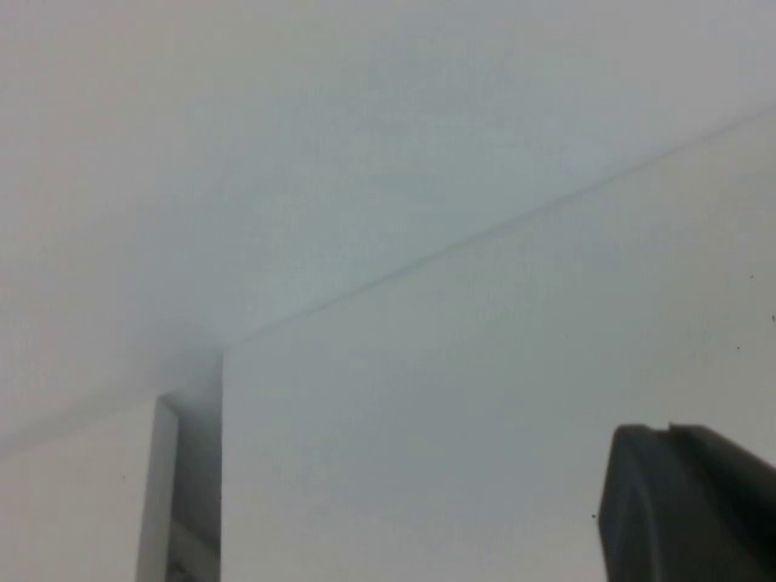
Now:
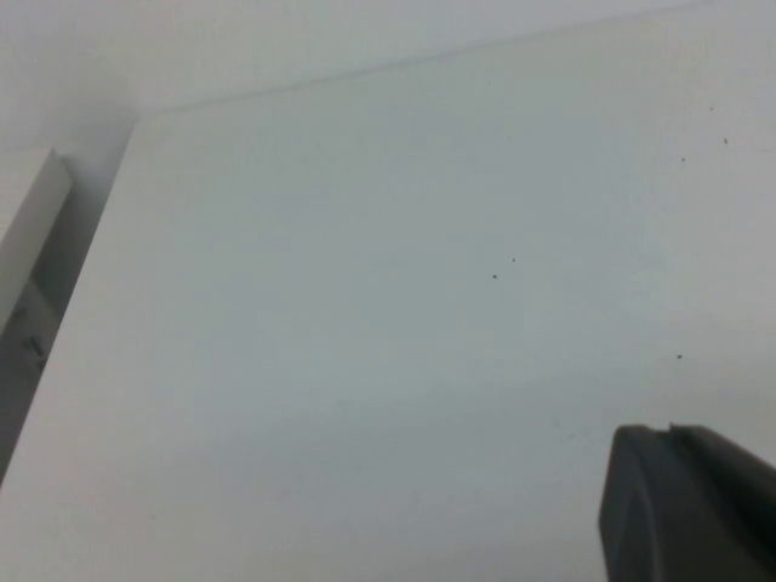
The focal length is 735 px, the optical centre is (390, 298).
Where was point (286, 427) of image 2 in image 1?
out of view
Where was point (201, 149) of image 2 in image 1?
[294, 380]
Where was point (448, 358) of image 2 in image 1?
out of view
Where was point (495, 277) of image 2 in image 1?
hidden
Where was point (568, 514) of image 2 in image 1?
out of view
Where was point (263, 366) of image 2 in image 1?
out of view
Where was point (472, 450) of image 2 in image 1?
out of view
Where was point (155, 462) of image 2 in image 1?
out of view
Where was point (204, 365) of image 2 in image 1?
out of view
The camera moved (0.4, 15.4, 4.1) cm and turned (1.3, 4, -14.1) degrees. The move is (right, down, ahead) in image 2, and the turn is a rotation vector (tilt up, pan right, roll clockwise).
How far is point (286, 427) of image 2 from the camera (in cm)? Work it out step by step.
In image 1: out of view, so can't triangulate
Depth ≈ 30.2 cm
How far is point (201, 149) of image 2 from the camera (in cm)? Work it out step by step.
In image 1: (294, 380)
Lens distortion: small
With the camera's turn undone = (294, 380) rotated by (-1.3, -4, 14.1) degrees = (222, 365)
Disparity in y = 365 − 149 = 216 px
Pixels from centre = 365 − 298 = 67 px
Depth = (focal length × move down − pixels from centre × move ahead) ÷ disparity = (735 × 15.4 − 67 × 4.1) ÷ 216 = (11319 − 274.7) ÷ 216 = 11044.3 ÷ 216 = 51.1 cm
